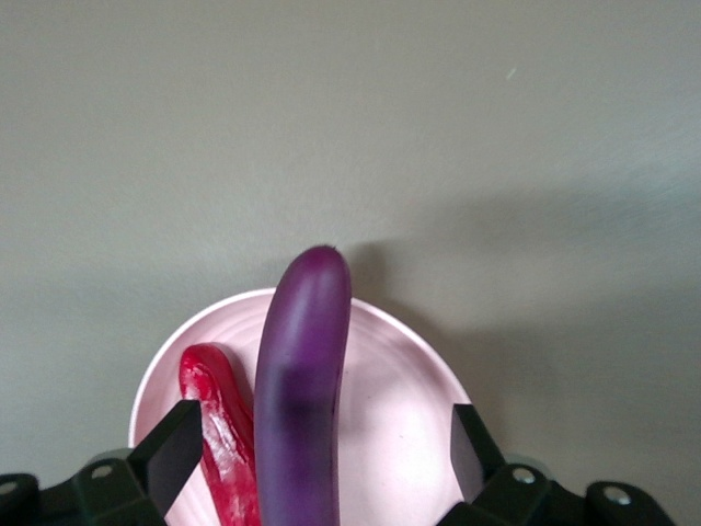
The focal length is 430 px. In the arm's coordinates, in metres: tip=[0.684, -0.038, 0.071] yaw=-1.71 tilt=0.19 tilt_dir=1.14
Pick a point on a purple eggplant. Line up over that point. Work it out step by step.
Purple eggplant: pixel (301, 382)
Where the gripper would land: (337, 412)
Error right in the image ~ -0.011 m
Error up in the image ~ 0.017 m
Image right, in the arm's axes = (cos(yaw), sin(yaw)) = (cos(-1.71), sin(-1.71)) = (-0.139, -0.990)
Image up, in the arm's axes = (-sin(yaw), cos(yaw)) = (0.990, -0.139)
Move = error right * image right + error up * image up = -0.011 * (-0.139, -0.990) + 0.017 * (0.990, -0.139) = (0.018, 0.009) m
New position = tip + move = (0.684, -0.038) + (0.018, 0.009) = (0.702, -0.029) m
Distance to move = sqrt(0.018**2 + 0.009**2) = 0.02012 m
Lined up before moving (within 0.02 m)? 0.02012 >= 0.02, so no
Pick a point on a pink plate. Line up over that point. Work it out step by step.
Pink plate: pixel (405, 406)
Where the gripper would land: (337, 412)
Error right in the image ~ 0.025 m
Error up in the image ~ -0.016 m
Image right, in the arm's axes = (cos(yaw), sin(yaw)) = (cos(-1.71), sin(-1.71)) = (-0.139, -0.990)
Image up, in the arm's axes = (-sin(yaw), cos(yaw)) = (0.990, -0.139)
Move = error right * image right + error up * image up = 0.025 * (-0.139, -0.990) + (-0.016) * (0.990, -0.139) = (-0.019, -0.023) m
New position = tip + move = (0.684, -0.038) + (-0.019, -0.023) = (0.665, -0.061) m
Distance to move = sqrt((-0.019)**2 + (-0.023)**2) = 0.030 m
Lined up before moving (within 0.02 m)? 0.030 >= 0.02, so no
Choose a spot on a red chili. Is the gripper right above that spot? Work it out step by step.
Red chili: pixel (219, 432)
Where the gripper would land: (337, 412)
Error right in the image ~ -0.069 m
Error up in the image ~ -0.024 m
Image right, in the arm's axes = (cos(yaw), sin(yaw)) = (cos(-1.71), sin(-1.71)) = (-0.139, -0.990)
Image up, in the arm's axes = (-sin(yaw), cos(yaw)) = (0.990, -0.139)
Move = error right * image right + error up * image up = -0.069 * (-0.139, -0.990) + (-0.024) * (0.990, -0.139) = (-0.014, 0.072) m
New position = tip + move = (0.684, -0.038) + (-0.014, 0.072) = (0.670, 0.034) m
Distance to move = sqrt((-0.014)**2 + 0.072**2) = 0.073 m
Lined up (within 0.02 m)? 0.073 >= 0.02, so no
